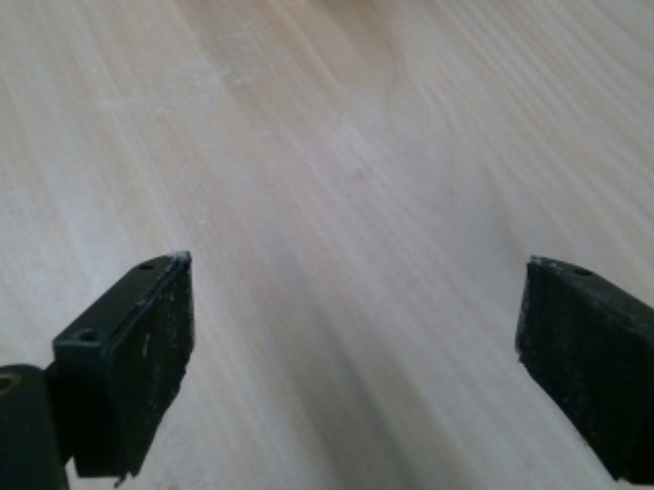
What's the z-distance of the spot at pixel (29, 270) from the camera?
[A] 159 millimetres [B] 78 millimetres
A

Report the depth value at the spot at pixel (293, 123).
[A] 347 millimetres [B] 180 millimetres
B

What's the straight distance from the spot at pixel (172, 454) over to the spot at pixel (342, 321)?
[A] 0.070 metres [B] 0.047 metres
A

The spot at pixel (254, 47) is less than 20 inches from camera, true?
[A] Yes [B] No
A

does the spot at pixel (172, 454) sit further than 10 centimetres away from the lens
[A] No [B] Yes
B

